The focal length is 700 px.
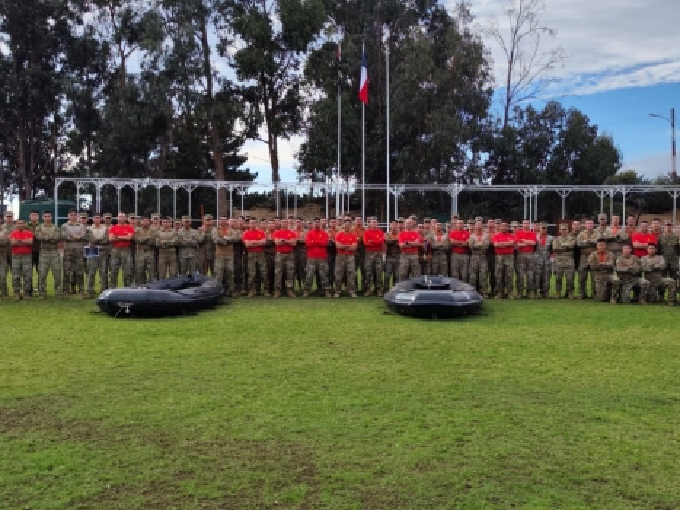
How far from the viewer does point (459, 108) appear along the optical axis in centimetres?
3927

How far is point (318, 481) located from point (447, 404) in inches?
88.1

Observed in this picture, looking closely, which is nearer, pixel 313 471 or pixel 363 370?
pixel 313 471

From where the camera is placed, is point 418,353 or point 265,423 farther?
point 418,353

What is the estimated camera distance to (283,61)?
4256 cm

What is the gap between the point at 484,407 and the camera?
6725 mm

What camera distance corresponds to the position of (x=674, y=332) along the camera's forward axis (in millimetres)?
10766

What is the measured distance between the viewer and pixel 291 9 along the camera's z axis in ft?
130

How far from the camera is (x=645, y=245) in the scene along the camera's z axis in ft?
48.3

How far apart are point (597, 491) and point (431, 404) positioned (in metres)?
2.36

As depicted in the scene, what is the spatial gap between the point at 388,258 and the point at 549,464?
10.9m

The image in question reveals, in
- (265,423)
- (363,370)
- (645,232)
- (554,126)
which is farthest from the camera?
(554,126)

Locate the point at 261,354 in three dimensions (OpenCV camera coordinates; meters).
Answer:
(-1.01, 1.30, 9.23)

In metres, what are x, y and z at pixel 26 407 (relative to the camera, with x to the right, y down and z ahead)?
(-2.96, 1.45, 6.93)

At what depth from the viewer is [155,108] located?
1601 inches

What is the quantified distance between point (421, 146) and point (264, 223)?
968 inches

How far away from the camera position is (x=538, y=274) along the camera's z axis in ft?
50.5

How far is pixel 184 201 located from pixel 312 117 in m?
10.7

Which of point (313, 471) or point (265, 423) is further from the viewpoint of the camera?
point (265, 423)

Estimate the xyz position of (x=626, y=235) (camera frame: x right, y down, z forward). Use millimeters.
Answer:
(6346, -436, 14945)

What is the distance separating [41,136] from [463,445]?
4884 cm

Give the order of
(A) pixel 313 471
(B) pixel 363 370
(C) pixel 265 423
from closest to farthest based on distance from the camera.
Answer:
(A) pixel 313 471 < (C) pixel 265 423 < (B) pixel 363 370

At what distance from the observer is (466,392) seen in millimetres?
7265
